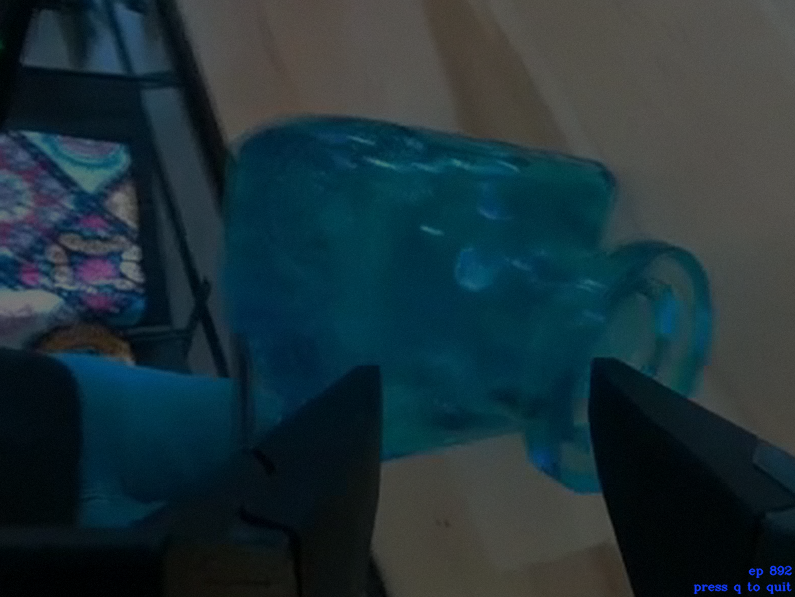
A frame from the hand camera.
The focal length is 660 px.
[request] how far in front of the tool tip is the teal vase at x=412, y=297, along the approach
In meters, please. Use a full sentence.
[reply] The approach depth from the fingertips to the teal vase at x=412, y=297 is about 0.030 metres.
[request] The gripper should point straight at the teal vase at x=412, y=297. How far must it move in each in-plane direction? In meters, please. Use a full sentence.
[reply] Aligning the claw with the teal vase at x=412, y=297 in the gripper's frame takes 0.013 metres to the left and 0.004 metres up.
